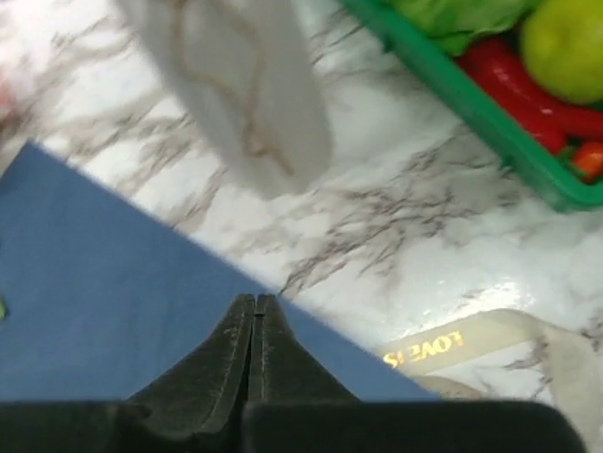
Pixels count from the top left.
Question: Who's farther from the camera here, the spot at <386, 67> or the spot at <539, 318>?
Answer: spot at <386, 67>

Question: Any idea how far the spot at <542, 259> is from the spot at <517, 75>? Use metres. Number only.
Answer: 0.122

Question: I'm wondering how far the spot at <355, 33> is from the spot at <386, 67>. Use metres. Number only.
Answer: 0.041

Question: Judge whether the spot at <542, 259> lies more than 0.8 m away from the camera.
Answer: no

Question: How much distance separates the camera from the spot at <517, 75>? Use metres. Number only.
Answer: 0.375

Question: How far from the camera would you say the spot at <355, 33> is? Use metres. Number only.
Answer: 0.443

